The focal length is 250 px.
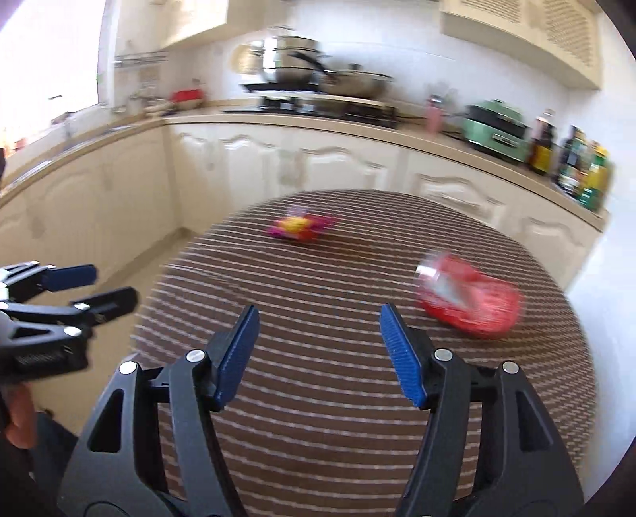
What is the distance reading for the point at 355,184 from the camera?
2.632 feet

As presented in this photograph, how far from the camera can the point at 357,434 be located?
4.96 inches

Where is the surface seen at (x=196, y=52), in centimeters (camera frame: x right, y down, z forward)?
(-97.0, -152.4, 130.6)

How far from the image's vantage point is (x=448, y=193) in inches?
26.50

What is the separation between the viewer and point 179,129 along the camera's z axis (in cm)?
102.1

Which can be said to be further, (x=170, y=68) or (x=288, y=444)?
(x=170, y=68)

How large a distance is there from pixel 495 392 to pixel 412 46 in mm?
1361

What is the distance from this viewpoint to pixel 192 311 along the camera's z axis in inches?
7.84

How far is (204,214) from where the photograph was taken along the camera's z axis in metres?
1.263

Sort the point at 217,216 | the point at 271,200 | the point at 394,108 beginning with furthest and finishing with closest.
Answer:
1. the point at 217,216
2. the point at 394,108
3. the point at 271,200

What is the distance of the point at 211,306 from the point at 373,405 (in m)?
0.163

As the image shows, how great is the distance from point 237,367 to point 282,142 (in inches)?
34.20

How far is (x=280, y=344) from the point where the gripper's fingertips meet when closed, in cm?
7.8

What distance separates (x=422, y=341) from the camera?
0.269 feet

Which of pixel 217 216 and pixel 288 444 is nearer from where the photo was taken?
pixel 288 444

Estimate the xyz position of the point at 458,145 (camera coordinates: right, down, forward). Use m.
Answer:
(0.461, -0.331, 0.675)

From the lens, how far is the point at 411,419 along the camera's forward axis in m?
0.134

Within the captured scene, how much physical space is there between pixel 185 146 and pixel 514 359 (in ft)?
4.627

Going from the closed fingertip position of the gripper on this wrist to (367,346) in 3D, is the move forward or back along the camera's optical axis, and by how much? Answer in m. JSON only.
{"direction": "forward", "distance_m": 0.061}

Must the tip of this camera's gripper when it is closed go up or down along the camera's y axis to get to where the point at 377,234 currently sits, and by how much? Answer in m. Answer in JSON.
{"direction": "up", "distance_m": 0.051}

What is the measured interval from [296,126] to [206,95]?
51.75 inches

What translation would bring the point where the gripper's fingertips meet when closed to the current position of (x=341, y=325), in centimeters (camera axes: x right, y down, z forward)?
(1.8, 3.4, 7.7)

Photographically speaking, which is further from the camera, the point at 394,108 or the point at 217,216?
the point at 217,216

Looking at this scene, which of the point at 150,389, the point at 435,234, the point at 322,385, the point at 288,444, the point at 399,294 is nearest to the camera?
the point at 150,389

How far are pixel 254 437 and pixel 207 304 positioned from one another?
0.130 m

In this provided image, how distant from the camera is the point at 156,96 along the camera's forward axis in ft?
4.267

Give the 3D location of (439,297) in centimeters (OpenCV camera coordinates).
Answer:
(10.9, 4.7, 20.2)
